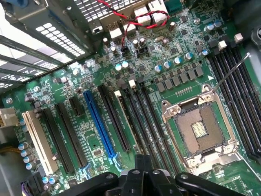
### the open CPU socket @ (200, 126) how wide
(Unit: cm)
Roughly 7.7 cm.

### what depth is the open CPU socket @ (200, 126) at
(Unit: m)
Roughly 0.205 m.

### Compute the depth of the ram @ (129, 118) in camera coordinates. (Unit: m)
Roughly 0.206 m.

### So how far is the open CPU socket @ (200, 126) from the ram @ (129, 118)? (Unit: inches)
Roughly 3.6 in.

